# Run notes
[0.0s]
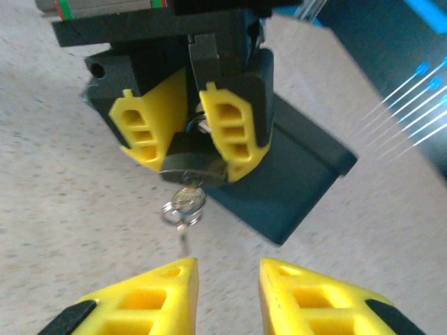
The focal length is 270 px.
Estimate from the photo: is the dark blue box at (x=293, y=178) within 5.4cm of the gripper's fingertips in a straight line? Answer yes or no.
No.
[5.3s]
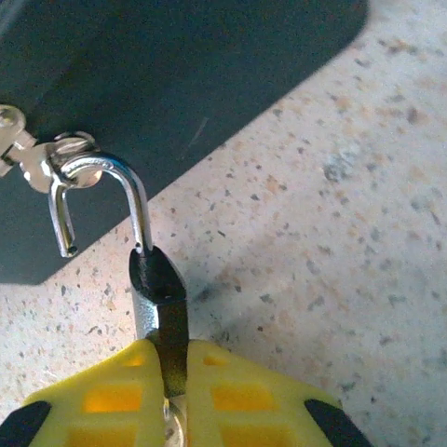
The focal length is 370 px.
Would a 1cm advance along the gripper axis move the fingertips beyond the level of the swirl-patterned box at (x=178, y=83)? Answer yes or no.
No.
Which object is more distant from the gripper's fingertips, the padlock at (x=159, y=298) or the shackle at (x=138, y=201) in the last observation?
The shackle.
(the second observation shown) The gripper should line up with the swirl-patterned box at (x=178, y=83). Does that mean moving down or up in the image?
Up.
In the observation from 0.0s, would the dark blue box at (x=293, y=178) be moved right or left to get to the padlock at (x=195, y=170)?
Left.
